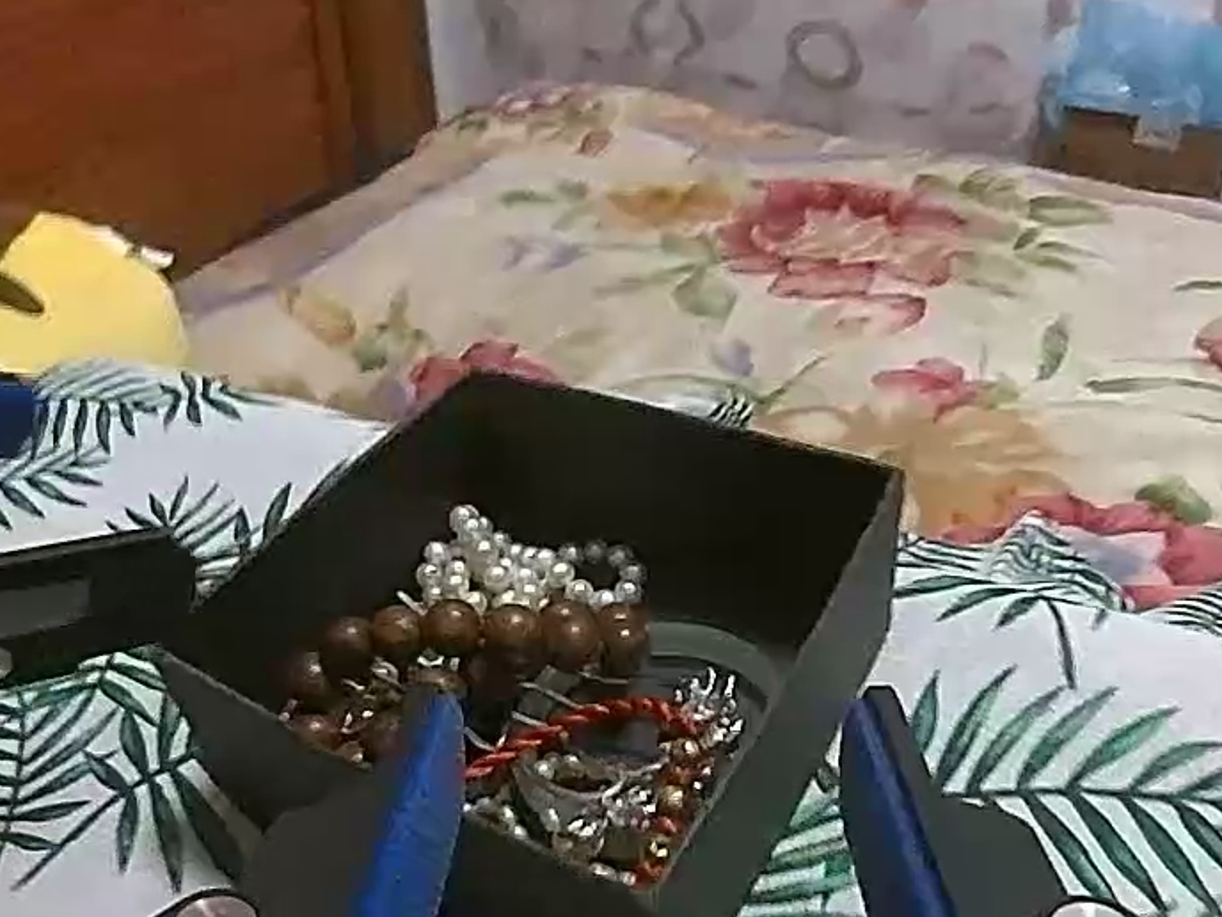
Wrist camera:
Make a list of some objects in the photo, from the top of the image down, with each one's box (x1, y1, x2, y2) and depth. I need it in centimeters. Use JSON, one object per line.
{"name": "white pearl bracelet", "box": [414, 505, 645, 610], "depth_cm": 29.3}
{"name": "brown bead bracelet", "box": [279, 597, 650, 762], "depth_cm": 24.9}

